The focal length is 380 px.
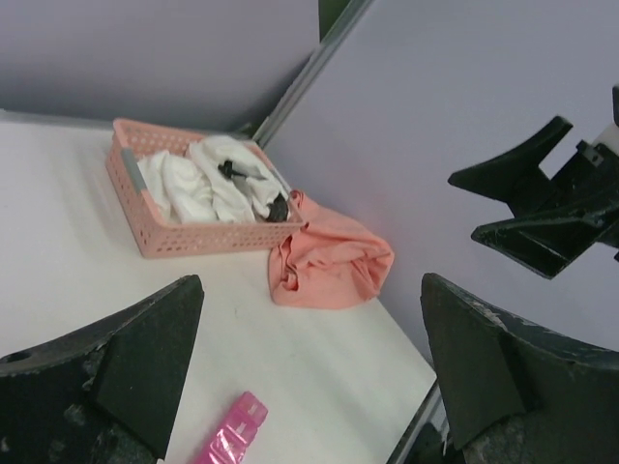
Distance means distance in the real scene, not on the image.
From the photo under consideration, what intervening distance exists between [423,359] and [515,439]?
0.781 meters

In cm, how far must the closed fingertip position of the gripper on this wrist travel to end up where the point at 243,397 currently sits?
36.7

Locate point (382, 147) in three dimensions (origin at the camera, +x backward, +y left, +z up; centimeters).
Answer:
(-85.2, -15.1, 18.9)

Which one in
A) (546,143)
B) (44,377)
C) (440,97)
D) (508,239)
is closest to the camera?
(44,377)

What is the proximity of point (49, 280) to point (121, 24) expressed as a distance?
399 millimetres

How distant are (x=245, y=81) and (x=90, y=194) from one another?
0.452 m

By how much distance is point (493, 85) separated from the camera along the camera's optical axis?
0.715 meters

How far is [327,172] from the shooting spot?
0.937 m

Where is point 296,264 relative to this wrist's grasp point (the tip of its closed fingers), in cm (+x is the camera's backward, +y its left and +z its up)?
(-53.5, 3.2, -4.1)

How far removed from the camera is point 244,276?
0.624 m

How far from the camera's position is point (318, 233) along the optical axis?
2.505 ft

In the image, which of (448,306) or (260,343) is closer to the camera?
(448,306)

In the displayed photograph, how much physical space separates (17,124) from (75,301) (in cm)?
30.1

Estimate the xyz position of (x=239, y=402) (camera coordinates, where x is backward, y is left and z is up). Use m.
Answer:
(-0.450, 0.091, -0.205)

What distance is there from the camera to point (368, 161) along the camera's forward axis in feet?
2.871

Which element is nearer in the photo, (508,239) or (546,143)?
(508,239)

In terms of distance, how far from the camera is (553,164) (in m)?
0.679

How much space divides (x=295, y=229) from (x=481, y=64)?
1.569ft

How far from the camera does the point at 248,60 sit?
0.796m

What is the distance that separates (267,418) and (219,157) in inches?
16.22

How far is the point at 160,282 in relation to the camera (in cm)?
51.6

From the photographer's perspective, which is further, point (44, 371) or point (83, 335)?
point (83, 335)

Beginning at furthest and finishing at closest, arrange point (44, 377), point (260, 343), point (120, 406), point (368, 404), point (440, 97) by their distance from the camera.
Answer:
point (440, 97)
point (368, 404)
point (260, 343)
point (120, 406)
point (44, 377)

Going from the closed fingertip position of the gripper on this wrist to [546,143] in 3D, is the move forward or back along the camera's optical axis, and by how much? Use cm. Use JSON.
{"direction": "forward", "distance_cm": 21.9}

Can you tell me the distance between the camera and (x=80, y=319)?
1.373 ft

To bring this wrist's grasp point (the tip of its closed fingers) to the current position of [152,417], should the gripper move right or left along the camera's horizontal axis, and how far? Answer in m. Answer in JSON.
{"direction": "left", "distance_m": 0.042}

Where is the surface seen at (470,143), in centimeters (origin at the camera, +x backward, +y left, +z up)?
(-75.3, -31.1, 17.6)
